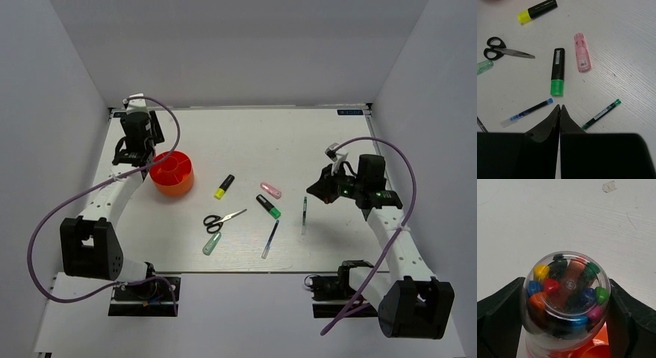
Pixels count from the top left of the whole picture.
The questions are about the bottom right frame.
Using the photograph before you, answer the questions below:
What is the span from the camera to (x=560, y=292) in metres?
0.12

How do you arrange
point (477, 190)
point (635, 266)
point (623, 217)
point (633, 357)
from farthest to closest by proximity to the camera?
point (477, 190) → point (623, 217) → point (635, 266) → point (633, 357)

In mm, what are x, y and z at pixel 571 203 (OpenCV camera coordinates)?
(9, -127, 417)

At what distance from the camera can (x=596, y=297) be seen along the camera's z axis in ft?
0.38

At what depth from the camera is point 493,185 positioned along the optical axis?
0.43m

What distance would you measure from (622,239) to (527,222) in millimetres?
179

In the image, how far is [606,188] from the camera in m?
0.43

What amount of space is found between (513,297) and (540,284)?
1.6 centimetres

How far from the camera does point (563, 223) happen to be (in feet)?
1.33

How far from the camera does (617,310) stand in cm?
10.3

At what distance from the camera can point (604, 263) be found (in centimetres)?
38.1

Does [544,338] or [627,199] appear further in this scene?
[627,199]

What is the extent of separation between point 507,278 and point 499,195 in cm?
17.2

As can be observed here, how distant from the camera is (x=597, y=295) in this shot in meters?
0.12

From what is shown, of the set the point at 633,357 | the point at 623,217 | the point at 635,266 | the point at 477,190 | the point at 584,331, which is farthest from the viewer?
the point at 477,190

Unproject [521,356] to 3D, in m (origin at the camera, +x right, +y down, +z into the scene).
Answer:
(-0.069, 0.134, 0.341)

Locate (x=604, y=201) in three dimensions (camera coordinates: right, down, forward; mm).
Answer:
(73, -130, 417)

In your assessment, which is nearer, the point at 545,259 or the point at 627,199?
the point at 545,259

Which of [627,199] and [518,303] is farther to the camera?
[627,199]

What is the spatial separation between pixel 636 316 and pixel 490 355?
59 mm

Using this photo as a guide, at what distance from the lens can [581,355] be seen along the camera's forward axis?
23.7 centimetres

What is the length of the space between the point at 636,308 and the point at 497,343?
0.200 ft

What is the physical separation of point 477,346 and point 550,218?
0.35m
